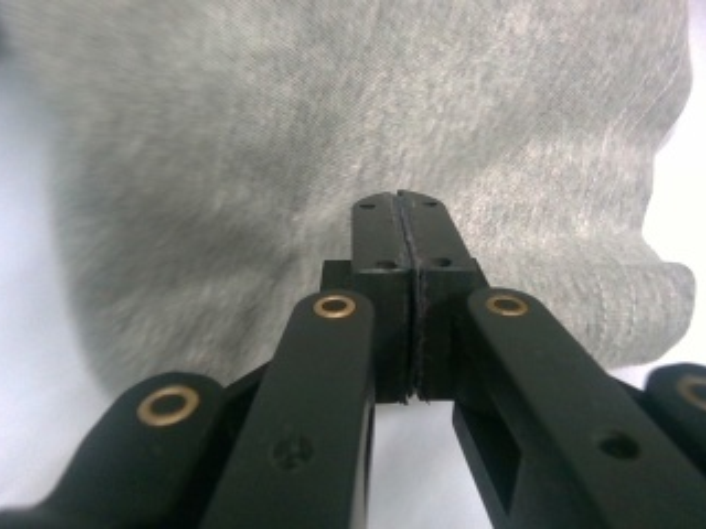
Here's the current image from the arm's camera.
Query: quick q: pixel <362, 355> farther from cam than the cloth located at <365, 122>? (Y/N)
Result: N.
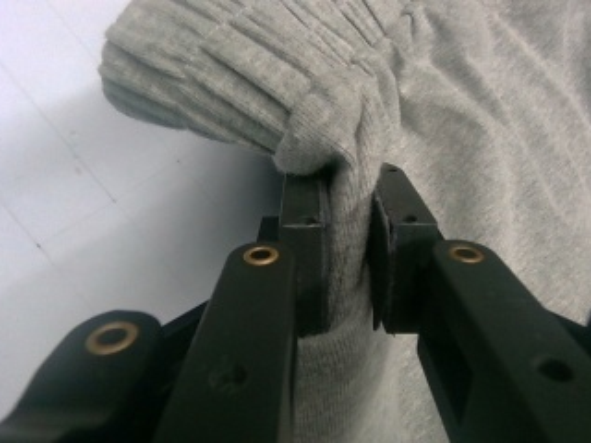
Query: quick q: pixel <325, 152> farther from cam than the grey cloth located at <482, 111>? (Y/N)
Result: N.
